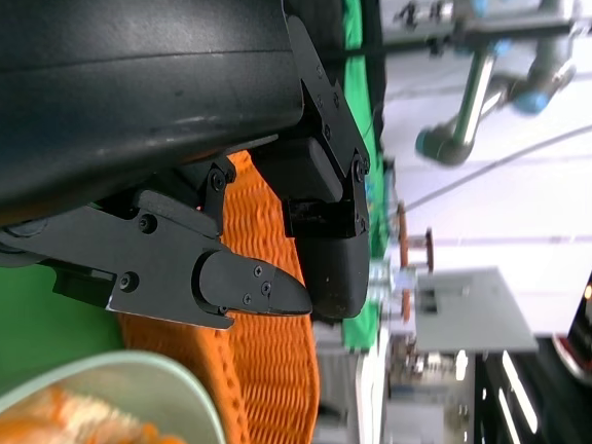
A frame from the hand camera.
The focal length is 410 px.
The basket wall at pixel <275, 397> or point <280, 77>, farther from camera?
The basket wall at pixel <275, 397>.
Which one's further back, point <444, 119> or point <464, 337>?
Point <444, 119>.
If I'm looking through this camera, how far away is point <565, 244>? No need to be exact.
1.9 metres.
